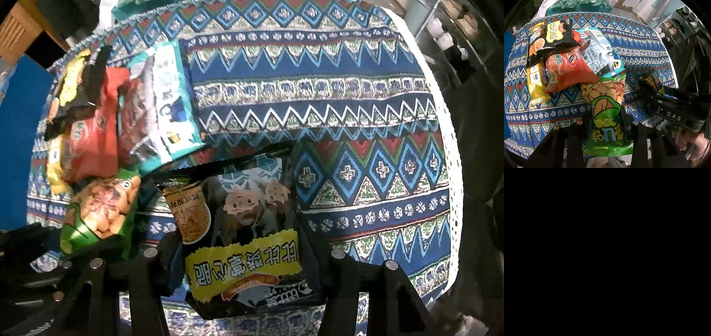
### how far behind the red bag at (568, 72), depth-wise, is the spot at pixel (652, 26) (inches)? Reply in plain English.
My estimate is 24.2 in.

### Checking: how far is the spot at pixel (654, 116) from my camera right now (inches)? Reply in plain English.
The depth is 6.7 in.

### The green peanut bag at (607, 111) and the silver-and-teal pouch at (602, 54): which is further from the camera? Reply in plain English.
Farther: the silver-and-teal pouch

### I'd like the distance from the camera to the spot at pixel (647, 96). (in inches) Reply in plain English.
I'd estimate 5.1 in.

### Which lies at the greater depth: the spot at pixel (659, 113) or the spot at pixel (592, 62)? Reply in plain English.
The spot at pixel (592, 62) sits farther back.

